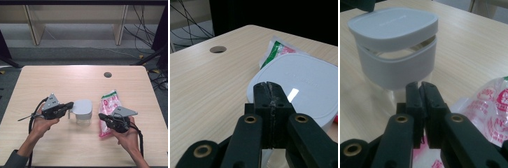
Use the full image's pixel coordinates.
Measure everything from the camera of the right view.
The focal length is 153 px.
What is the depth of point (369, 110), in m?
0.21
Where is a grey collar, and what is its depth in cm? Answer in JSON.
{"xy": [397, 66], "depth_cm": 13.1}
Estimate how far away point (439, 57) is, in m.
0.30
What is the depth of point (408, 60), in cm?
13.2
